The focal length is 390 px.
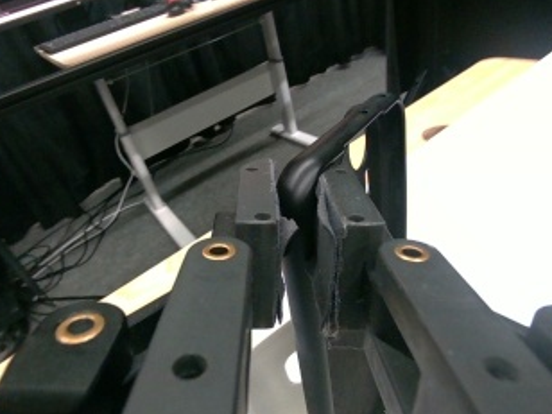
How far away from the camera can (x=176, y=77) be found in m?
1.935

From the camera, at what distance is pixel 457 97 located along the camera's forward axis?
545 millimetres

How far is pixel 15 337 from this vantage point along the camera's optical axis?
4.169 ft

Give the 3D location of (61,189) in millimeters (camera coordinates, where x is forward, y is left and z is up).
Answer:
(1817, 1018, 85)

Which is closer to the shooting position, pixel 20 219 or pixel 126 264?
pixel 126 264

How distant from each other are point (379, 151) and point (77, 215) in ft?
6.635

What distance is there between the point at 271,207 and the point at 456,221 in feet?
0.927

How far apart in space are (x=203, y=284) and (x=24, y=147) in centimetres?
193.9

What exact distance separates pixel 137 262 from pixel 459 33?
4.795 ft

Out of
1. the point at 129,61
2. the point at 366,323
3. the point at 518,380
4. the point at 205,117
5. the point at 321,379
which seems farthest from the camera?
the point at 205,117

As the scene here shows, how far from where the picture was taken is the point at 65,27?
142.3cm

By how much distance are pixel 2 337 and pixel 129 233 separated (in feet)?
1.933

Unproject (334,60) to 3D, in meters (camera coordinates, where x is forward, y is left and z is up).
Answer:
(2.528, -0.375, 0.951)

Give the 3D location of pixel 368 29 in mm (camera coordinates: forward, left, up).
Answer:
(2584, -608, 1173)

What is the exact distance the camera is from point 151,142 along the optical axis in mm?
1638

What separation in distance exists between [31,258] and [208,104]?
3.402 ft

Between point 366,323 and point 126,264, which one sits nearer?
point 366,323

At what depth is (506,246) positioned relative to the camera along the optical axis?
0.297 meters

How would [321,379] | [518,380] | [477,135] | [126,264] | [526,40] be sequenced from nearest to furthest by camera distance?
[518,380], [321,379], [477,135], [526,40], [126,264]

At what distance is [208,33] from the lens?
0.994 metres

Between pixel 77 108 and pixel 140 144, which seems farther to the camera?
pixel 77 108

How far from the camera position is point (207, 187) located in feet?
5.888

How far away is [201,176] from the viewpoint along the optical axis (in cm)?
189.0
